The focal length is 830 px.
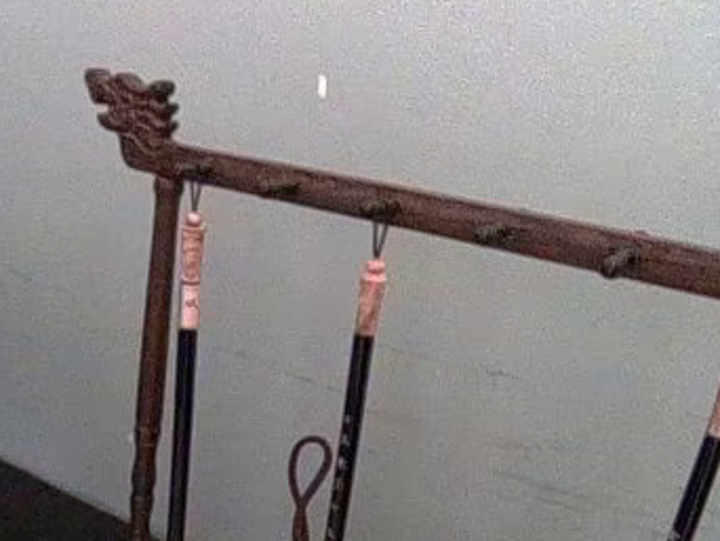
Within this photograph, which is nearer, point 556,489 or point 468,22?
point 468,22

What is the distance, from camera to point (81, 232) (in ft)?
1.965

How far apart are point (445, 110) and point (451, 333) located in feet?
0.402

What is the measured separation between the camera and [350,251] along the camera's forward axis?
0.502 m

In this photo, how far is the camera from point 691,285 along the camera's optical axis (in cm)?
26.5

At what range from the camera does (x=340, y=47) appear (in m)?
0.476

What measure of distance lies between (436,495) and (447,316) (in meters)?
0.115

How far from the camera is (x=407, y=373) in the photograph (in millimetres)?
501

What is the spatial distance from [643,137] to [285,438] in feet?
0.943

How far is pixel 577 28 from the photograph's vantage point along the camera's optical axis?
1.382 ft

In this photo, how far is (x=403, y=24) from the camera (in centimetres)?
45.8

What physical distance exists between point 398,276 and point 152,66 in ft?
0.692

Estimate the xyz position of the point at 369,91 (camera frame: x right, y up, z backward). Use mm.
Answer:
(4, 97, -474)

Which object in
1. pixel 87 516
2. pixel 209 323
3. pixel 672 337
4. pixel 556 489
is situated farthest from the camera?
pixel 87 516

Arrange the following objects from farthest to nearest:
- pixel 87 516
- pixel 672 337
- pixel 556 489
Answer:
1. pixel 87 516
2. pixel 556 489
3. pixel 672 337

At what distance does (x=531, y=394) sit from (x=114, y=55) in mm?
340

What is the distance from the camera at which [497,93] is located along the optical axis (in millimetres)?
444

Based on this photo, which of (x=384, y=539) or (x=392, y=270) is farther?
(x=384, y=539)

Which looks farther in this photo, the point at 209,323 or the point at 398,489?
the point at 209,323

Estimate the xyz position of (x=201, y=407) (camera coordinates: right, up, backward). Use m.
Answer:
(-0.114, -0.099, -0.585)

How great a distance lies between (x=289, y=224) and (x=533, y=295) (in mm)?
154

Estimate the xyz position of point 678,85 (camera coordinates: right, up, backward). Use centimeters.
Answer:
(14.2, 8.2, -40.8)

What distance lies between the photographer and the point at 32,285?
0.637m
